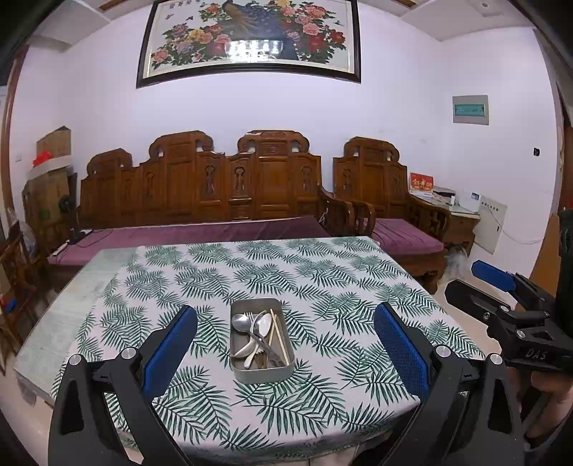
[INFO] the surface at (413, 257) depth: 118.7 cm.
[INFO] the surface at (353, 358) depth value: 42.6 cm.
[INFO] the surface at (292, 341) ↔ the surface at (360, 351) distance: 16.2 cm.
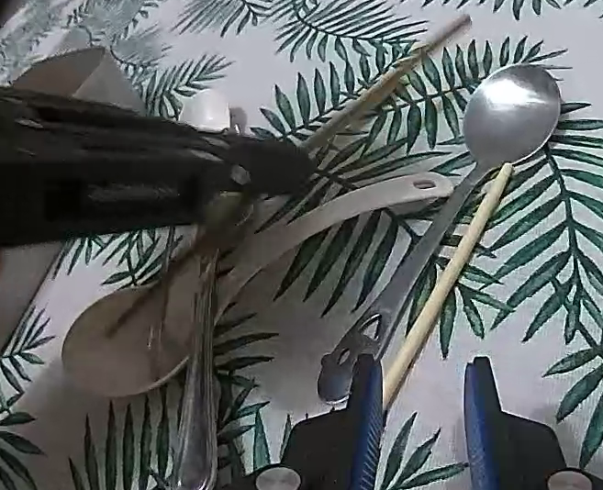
[INFO] the surface at (502, 471) depth: 8.2 cm.
[INFO] the surface at (25, 281) depth value: 29.2 cm.
[INFO] the surface at (234, 460) ↔ the surface at (25, 281) distance: 17.5 cm.
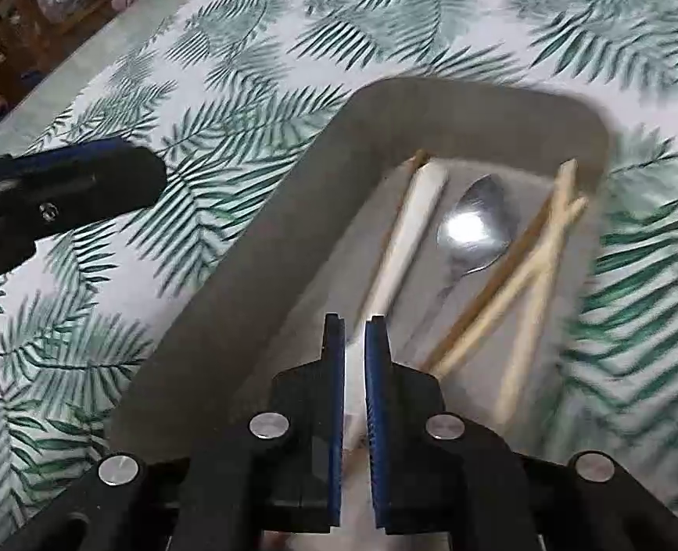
[INFO] the surface at (284, 204) depth: 19.9 cm.
[INFO] the surface at (325, 489) depth value: 7.4 cm.
[INFO] the surface at (615, 372) ↔ the surface at (339, 230) distance: 14.3 cm.
